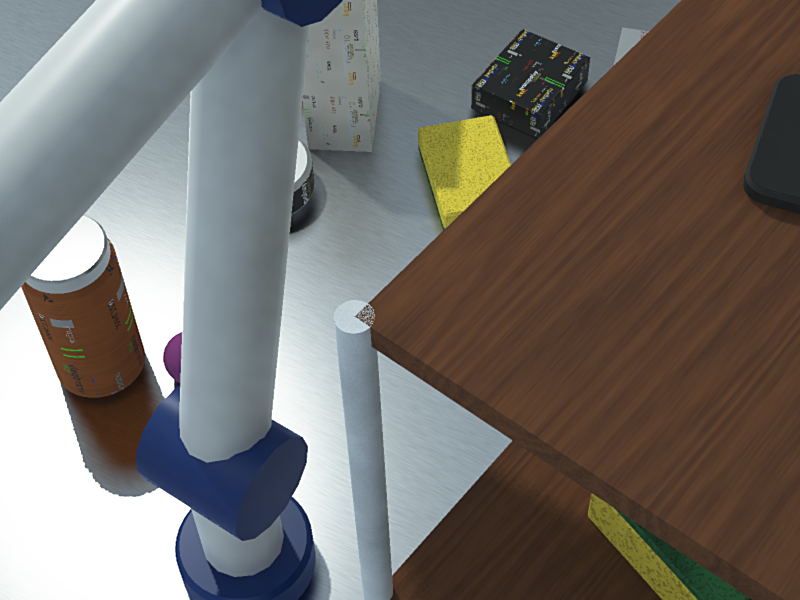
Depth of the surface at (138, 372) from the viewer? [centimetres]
108.4
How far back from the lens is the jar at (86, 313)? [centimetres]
99.2
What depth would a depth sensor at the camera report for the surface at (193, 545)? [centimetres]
96.1
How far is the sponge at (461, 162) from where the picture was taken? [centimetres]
118.9
